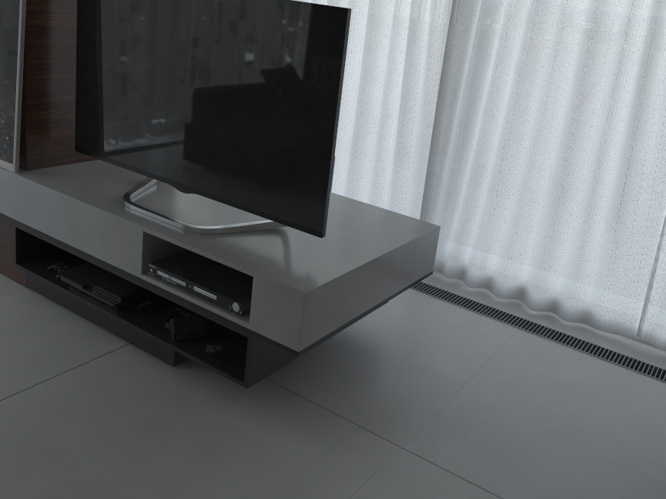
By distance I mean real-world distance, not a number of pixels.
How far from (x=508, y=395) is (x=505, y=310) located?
2.39 feet

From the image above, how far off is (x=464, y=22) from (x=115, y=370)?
2089mm

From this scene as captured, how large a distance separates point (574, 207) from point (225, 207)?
1.54 m

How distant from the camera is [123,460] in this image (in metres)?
2.01

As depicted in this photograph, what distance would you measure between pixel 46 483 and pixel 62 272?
1.02 m

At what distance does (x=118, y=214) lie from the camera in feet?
7.78

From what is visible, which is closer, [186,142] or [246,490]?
[246,490]

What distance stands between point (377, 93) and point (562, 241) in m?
1.18

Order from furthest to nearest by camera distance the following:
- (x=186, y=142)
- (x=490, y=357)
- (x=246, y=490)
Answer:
(x=490, y=357) → (x=186, y=142) → (x=246, y=490)

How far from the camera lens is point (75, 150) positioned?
274 centimetres

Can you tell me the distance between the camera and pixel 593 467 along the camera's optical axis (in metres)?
2.19

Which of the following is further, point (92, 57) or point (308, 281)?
point (92, 57)

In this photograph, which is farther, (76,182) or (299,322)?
(76,182)

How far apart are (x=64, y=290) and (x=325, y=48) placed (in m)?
1.41

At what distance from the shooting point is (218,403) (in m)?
2.30

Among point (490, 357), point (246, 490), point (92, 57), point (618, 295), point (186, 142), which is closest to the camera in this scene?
point (246, 490)

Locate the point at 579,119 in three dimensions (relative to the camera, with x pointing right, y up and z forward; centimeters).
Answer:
(106, 55, 284)

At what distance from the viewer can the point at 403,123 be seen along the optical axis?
3357mm

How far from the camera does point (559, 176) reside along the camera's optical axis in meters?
2.95

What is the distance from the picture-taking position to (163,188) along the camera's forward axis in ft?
8.84

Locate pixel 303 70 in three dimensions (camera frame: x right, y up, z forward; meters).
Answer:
(-0.09, 0.54, 2.02)

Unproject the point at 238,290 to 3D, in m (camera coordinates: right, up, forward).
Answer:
(-0.30, -0.13, 2.21)

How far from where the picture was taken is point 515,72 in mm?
2995
